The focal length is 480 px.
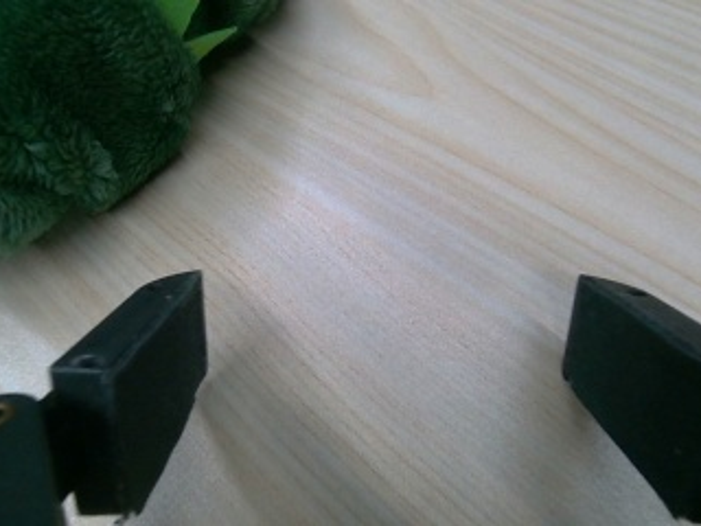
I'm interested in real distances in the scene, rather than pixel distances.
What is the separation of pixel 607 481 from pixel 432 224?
6.7 cm

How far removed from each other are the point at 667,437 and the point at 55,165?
124mm

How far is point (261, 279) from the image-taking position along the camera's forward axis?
11.7 centimetres

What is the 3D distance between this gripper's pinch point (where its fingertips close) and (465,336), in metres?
0.023

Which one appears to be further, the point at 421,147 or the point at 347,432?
the point at 421,147

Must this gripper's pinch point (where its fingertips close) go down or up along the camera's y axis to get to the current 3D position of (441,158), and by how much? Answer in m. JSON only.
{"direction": "up", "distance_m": 0.035}

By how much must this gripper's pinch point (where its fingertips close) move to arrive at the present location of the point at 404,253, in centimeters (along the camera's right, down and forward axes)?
(0.7, -0.9, 0.7)

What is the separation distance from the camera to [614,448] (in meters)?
0.099

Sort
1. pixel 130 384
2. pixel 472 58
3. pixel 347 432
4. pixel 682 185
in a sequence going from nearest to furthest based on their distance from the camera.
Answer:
pixel 130 384
pixel 347 432
pixel 682 185
pixel 472 58

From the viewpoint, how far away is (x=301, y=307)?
113 millimetres

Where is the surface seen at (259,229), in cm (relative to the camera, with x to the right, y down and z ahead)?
(-2.4, -0.9, 12.3)

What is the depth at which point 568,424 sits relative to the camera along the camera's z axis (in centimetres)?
10.1

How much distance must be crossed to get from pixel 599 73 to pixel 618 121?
19 millimetres

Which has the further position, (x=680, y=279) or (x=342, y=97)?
(x=342, y=97)

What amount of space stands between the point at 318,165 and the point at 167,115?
0.136 feet

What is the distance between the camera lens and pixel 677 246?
0.391 feet

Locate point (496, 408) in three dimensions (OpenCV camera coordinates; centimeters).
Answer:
(3.1, 3.1, 10.3)

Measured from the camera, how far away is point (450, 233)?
122 mm

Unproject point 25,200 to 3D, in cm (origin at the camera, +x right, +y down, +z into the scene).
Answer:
(-7.1, -1.4, 10.2)

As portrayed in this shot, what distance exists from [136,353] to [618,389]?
0.240 ft

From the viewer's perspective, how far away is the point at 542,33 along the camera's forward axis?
15.4 centimetres

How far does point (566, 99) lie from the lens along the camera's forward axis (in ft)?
0.463

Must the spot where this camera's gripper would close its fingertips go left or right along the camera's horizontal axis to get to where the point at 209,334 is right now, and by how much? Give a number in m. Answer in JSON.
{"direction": "left", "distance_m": 0.039}

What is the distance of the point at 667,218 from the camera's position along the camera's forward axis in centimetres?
12.3

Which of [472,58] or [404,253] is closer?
[404,253]

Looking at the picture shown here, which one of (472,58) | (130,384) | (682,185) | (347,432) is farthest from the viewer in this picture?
(472,58)

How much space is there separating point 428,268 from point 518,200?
0.104ft
